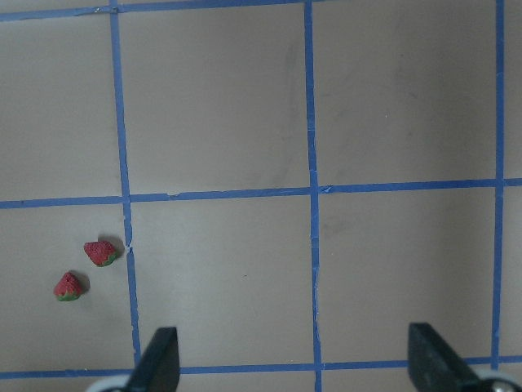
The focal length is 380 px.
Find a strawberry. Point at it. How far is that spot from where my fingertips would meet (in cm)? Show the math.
Where the fingertips would meet: at (290, 334), depth ≈ 16.0 cm
Strawberry: at (100, 252), depth ≈ 47.1 cm
Ahead = object depth - fingertip depth = 47.1 - 16.0 = 31.1 cm
Right of the fingertips ≈ -21.3 cm
Down from the fingertips ≈ 1.1 cm
Total distance = sqrt(ahead^2 + right^2 + down^2) = sqrt(31.1^2 + (-21.3)^2 + 1.1^2) = 37.7 cm
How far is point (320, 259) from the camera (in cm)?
49.5
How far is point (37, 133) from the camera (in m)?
0.48
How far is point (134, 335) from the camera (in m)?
0.51
